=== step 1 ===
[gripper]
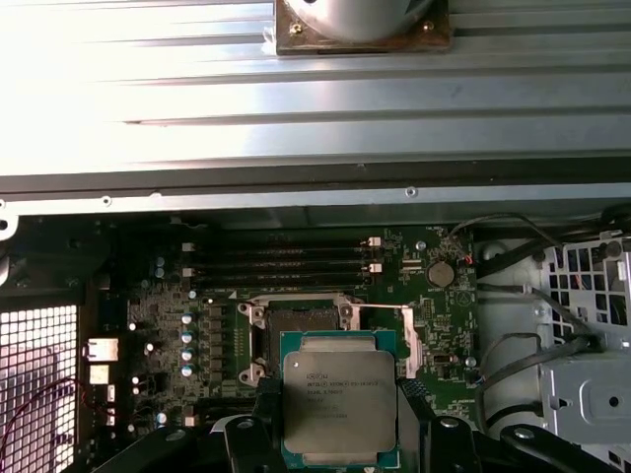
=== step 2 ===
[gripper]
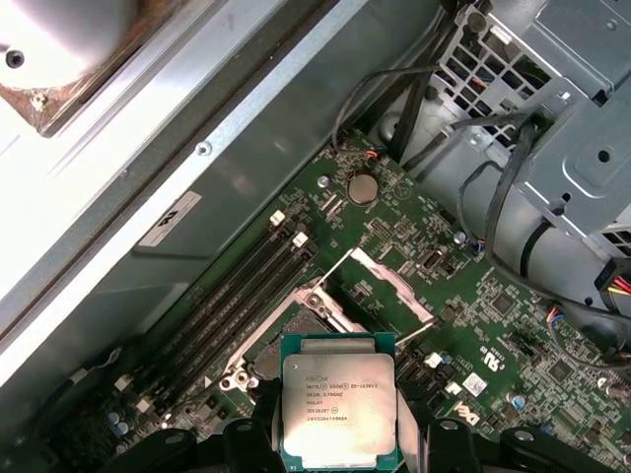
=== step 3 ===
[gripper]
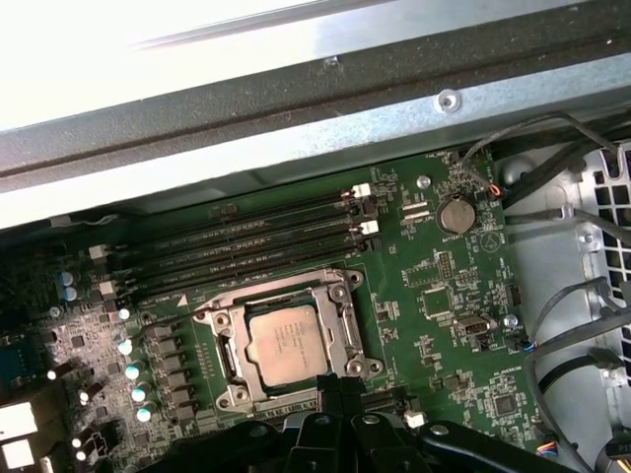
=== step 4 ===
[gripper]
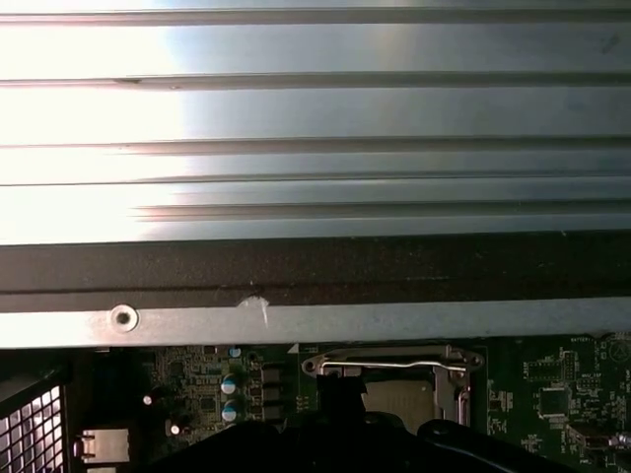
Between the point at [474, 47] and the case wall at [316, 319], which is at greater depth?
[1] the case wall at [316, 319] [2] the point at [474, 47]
[2] the point at [474, 47]
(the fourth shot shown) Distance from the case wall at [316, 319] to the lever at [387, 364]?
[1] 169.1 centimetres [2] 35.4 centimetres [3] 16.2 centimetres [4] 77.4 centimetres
[3] 16.2 centimetres
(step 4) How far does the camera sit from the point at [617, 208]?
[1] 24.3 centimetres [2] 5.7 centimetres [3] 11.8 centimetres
[1] 24.3 centimetres
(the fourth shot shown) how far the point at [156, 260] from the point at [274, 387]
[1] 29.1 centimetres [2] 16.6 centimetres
[2] 16.6 centimetres
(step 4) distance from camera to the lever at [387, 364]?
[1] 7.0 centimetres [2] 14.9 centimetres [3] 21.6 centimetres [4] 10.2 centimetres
[3] 21.6 centimetres
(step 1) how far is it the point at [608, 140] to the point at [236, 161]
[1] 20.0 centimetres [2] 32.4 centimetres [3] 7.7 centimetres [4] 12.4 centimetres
[2] 32.4 centimetres
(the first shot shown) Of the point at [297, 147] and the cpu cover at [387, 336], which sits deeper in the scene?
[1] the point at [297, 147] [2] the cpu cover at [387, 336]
[1] the point at [297, 147]
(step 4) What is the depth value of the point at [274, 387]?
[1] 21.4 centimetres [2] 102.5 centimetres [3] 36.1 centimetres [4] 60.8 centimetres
[1] 21.4 centimetres
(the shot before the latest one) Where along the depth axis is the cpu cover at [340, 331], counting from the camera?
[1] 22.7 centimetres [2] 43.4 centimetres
[1] 22.7 centimetres
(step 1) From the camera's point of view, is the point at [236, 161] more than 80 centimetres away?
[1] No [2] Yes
[1] No
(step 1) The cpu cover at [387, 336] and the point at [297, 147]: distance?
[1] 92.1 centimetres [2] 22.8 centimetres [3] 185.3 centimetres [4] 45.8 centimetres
[2] 22.8 centimetres
